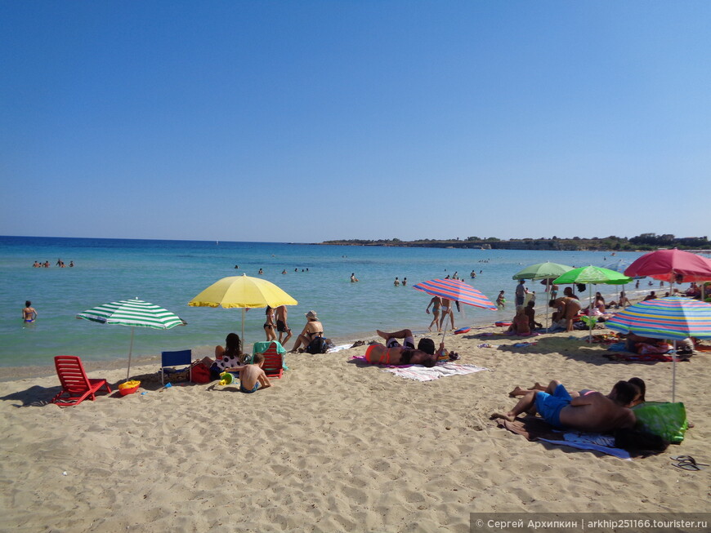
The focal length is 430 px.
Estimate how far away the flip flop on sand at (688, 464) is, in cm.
409.0
